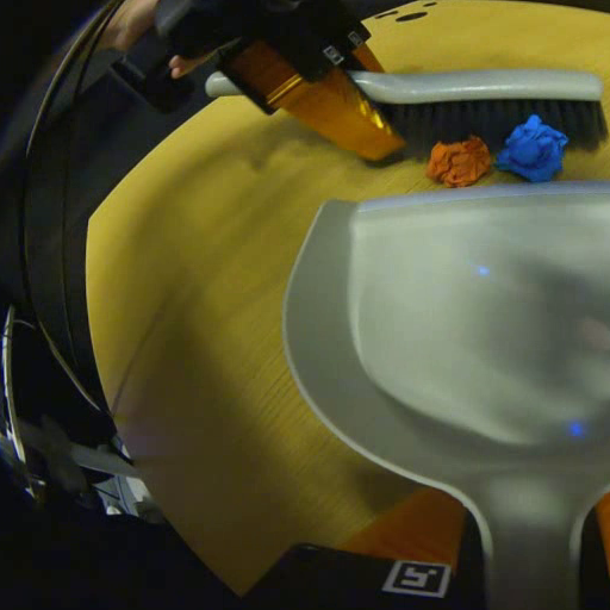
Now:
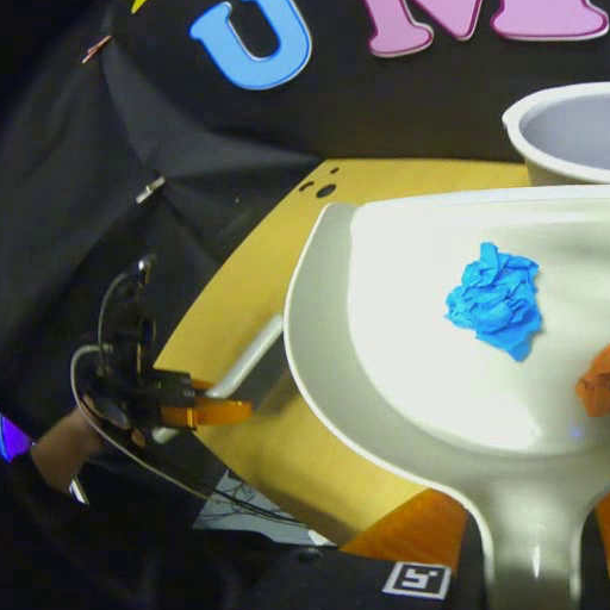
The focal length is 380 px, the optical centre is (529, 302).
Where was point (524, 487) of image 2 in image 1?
moved
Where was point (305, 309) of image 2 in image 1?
moved
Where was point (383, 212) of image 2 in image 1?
moved
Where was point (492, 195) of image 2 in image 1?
moved
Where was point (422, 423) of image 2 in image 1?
moved
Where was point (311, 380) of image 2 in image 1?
moved
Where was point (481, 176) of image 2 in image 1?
out of view
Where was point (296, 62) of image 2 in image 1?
out of view
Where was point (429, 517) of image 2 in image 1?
on the gripper
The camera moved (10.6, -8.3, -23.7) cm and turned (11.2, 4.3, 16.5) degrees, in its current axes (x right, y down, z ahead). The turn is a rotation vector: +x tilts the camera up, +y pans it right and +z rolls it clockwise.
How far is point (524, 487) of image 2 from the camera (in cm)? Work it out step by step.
Match in image 1: it moved, so can't triangulate
Depth by eye ≈ 11.6 cm
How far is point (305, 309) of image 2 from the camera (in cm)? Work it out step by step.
Match in image 1: it moved, so can't triangulate
Depth by eye ≈ 14.0 cm
